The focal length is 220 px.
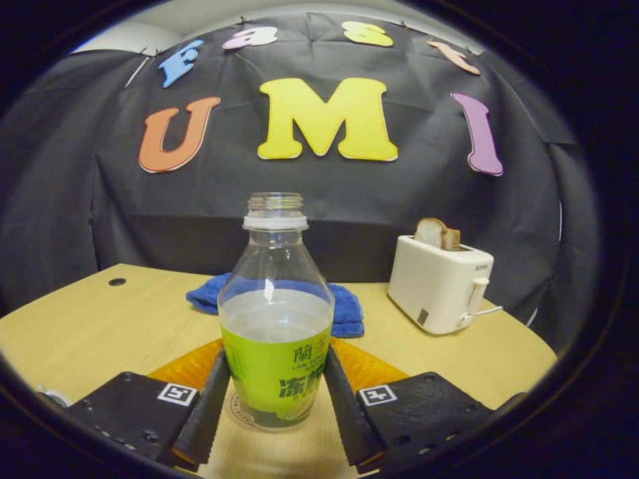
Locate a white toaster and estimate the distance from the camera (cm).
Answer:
(439, 283), 31.9 cm

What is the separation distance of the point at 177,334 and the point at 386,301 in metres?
0.444

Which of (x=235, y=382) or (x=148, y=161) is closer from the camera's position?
(x=235, y=382)

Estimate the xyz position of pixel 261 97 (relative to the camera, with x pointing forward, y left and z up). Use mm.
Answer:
(495, 150, 494)

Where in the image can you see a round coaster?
(241,415)

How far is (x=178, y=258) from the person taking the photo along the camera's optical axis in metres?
0.576

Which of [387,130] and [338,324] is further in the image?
[387,130]

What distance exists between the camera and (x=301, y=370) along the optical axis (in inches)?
3.56

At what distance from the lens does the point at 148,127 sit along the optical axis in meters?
0.518

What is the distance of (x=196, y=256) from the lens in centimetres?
57.2

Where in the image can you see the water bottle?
[275, 319]

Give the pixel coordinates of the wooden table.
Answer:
(85, 319)

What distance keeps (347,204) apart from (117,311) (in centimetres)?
60.9

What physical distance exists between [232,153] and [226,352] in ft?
1.920

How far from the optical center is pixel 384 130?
0.479 metres

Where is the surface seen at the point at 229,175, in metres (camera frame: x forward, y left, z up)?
(0.531, 0.243, 0.204)

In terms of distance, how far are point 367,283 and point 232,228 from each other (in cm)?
41.3

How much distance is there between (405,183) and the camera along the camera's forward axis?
0.497m

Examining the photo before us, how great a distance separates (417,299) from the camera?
37.7 cm

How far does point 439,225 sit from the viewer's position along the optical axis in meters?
0.382

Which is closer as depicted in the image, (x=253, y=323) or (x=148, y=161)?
(x=253, y=323)
